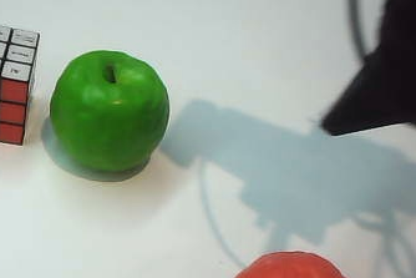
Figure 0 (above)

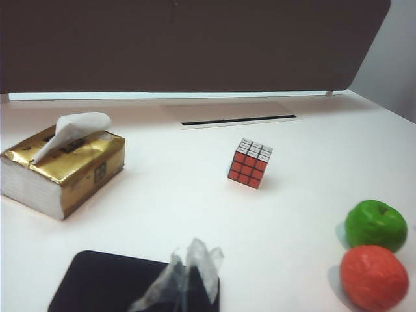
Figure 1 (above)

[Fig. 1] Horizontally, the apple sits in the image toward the right.
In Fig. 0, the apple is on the left.
